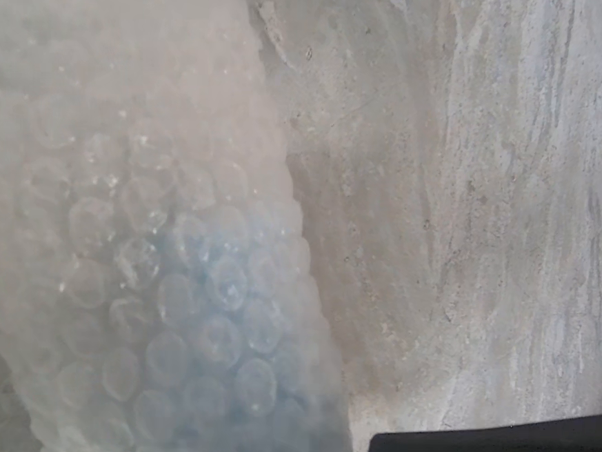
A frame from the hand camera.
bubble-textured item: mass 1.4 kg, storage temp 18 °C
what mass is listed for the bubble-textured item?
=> 1.4 kg
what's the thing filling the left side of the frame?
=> bubble wrap, wrapped or rolled up
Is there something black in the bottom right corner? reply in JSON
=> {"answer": "yes"}
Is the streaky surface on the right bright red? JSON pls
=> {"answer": "no", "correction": "the streaky surface is grey-beige, not bright red"}
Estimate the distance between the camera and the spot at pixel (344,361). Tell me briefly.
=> Close to 18.7 cm.
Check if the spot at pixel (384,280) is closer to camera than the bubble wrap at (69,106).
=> No.
